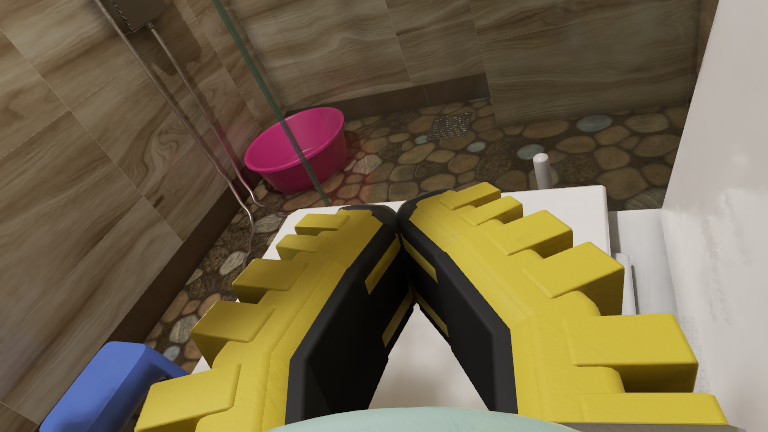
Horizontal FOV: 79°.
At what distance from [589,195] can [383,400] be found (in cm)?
31.9

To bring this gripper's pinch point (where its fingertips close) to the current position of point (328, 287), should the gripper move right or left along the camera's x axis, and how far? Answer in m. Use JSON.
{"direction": "left", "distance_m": 0.017}

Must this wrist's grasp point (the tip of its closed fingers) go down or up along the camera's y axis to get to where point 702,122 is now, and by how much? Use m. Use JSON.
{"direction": "up", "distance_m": 0.091}

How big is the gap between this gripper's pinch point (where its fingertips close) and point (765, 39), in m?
0.288

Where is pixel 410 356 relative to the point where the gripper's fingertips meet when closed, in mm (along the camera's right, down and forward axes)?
(20, 122, 330)

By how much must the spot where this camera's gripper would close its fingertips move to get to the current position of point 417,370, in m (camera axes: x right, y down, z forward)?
(0.025, 0.131, 0.316)

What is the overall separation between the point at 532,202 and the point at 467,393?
0.812 ft

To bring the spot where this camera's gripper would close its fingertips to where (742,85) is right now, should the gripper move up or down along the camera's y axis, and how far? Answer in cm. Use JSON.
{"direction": "up", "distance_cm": 9.8}

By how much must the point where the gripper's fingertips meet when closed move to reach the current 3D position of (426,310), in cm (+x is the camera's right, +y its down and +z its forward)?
(0.5, 1.1, 0.0)

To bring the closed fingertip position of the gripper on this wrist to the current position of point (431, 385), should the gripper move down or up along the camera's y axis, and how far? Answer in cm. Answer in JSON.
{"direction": "down", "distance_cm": 13.9}

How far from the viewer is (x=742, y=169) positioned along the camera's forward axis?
295 mm

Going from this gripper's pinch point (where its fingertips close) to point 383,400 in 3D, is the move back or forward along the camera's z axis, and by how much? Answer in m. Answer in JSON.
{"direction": "forward", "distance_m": 0.305}

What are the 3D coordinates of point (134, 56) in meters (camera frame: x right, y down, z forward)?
(-0.720, -0.460, 1.336)

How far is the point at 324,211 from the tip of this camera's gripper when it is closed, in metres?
0.575

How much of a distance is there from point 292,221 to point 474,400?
0.398 meters

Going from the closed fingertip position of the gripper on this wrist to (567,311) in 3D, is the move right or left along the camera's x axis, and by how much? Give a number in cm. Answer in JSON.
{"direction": "right", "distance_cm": 2.3}

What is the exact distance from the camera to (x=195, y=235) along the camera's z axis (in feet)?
5.089

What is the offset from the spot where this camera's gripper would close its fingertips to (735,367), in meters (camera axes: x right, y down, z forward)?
(0.217, 0.082, 0.176)

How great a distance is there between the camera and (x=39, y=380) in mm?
1108

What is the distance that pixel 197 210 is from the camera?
1.567 m
